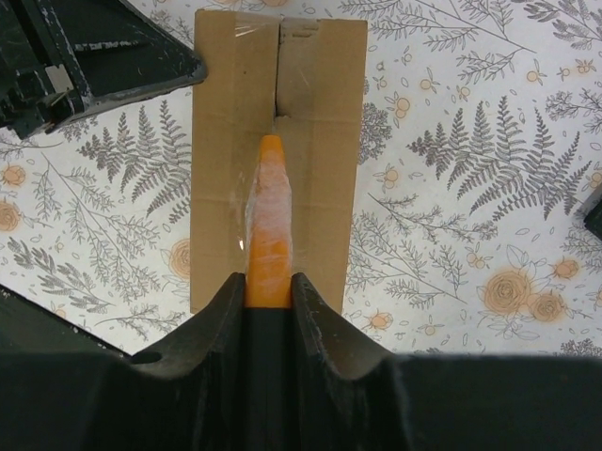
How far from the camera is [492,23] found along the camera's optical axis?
34.4cm

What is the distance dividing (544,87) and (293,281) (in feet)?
1.093

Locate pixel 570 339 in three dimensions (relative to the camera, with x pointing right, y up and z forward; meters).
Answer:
(0.252, -0.107, 0.398)

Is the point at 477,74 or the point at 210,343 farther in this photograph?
the point at 477,74

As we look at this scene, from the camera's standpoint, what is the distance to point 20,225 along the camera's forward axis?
350 millimetres

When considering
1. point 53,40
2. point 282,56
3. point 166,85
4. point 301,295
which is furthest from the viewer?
point 282,56

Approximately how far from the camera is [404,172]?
36.1 cm

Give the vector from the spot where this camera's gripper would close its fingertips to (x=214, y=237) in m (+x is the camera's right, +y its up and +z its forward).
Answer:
(-0.040, 0.013, 0.093)

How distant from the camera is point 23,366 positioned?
0.031m

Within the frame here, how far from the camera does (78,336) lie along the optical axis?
1.217 ft

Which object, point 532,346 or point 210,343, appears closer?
point 210,343

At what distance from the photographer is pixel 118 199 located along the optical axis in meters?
0.351

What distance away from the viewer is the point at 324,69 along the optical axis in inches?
8.89

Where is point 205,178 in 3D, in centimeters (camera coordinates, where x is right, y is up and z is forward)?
(-5.6, 2.8, 23.6)

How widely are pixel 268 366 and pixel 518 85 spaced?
13.66 inches

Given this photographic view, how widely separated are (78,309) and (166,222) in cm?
12.2

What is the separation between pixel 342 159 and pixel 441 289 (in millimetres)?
204

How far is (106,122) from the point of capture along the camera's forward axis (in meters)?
0.339

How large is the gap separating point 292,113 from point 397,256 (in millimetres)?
194

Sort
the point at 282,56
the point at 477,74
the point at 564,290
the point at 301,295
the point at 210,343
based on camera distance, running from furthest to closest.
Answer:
1. the point at 564,290
2. the point at 477,74
3. the point at 282,56
4. the point at 301,295
5. the point at 210,343

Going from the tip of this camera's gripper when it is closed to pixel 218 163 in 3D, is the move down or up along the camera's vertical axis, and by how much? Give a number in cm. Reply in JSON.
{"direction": "up", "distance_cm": 5.6}

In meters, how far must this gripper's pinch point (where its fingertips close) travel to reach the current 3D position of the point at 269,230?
0.023

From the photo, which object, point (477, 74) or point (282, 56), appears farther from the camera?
point (477, 74)

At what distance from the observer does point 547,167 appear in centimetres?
36.7

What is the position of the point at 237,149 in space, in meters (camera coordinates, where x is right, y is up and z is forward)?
(-0.036, 0.043, 0.230)

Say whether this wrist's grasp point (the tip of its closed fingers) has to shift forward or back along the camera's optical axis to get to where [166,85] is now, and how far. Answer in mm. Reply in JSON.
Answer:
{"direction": "forward", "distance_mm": 50}

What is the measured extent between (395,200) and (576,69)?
0.181 metres
